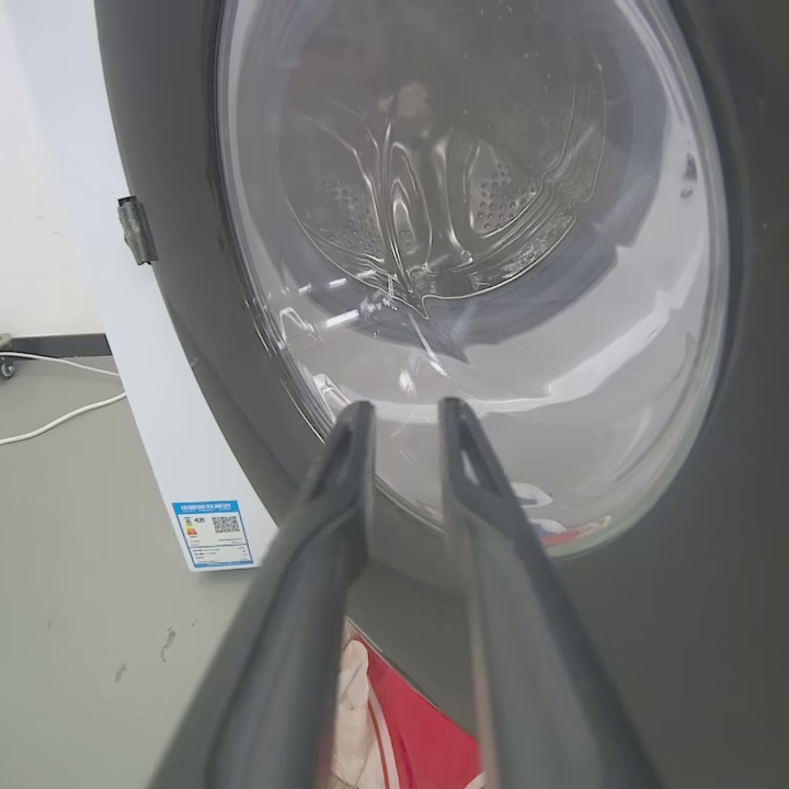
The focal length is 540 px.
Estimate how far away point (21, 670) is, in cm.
55.8
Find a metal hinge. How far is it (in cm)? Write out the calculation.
Pixel: (129, 206)
Opposite edges: (126, 198), (146, 263)
Size in pixels = √((146 − 126)² + (263 − 198)²) = 68 px
Real size ≈ 4.5 cm
Distance from the camera = focal length × real size ÷ size in pixels = 540 × 4.5 ÷ 68 = 35.7 cm
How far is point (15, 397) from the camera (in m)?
0.976
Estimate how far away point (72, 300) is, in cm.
102.9
